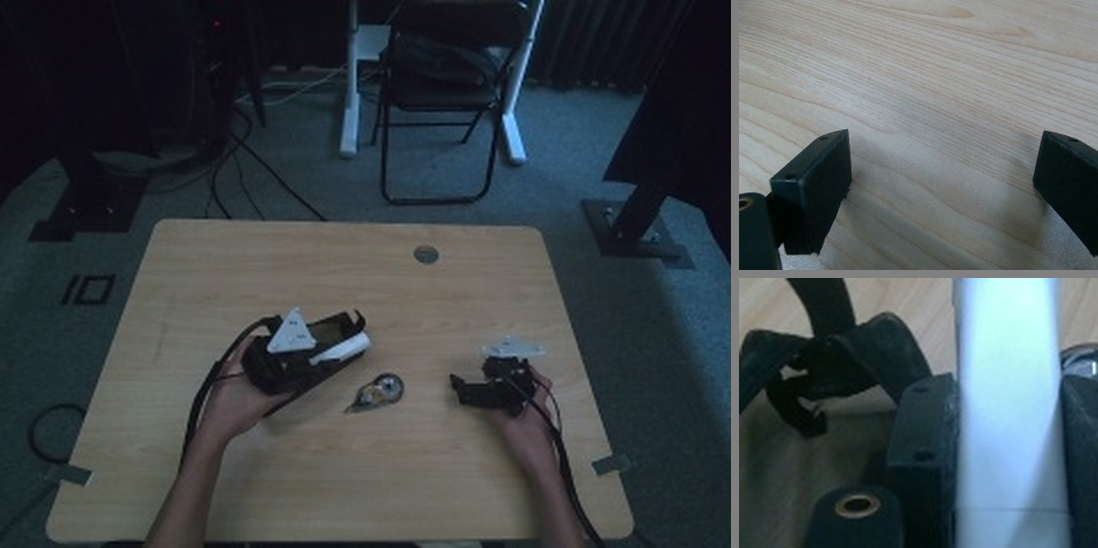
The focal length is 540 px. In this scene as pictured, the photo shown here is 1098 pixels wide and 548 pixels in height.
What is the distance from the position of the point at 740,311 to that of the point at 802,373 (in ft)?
0.313

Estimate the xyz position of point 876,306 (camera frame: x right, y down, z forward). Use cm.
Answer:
(-2.2, -5.6, 28.5)

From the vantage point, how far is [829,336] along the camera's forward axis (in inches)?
7.81

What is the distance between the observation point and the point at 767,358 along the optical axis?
0.188 m

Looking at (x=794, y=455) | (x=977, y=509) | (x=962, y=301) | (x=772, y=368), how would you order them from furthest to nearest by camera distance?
(x=794, y=455), (x=772, y=368), (x=962, y=301), (x=977, y=509)

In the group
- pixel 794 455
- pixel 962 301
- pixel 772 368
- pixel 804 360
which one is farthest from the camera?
pixel 794 455

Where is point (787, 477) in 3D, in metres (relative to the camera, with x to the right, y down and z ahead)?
(-0.056, 0.028, 0.236)

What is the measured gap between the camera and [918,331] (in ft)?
0.893

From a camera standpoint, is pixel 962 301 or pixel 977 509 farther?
pixel 962 301

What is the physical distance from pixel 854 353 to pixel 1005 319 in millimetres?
76

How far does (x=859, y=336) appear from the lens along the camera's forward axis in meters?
0.190

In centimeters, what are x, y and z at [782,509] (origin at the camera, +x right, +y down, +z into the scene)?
(-5.6, 4.0, 22.8)

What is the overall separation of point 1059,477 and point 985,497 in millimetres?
14

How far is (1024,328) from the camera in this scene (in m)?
0.113

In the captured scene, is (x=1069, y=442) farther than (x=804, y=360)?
No

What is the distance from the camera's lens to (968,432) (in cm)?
10.0

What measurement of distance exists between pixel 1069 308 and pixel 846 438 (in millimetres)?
128

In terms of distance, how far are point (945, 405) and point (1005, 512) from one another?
0.021m

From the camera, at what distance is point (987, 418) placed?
0.329 feet

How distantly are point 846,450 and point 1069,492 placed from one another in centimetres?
15.6

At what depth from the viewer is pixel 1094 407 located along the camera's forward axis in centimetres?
9.0

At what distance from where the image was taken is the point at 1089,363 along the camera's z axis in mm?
229
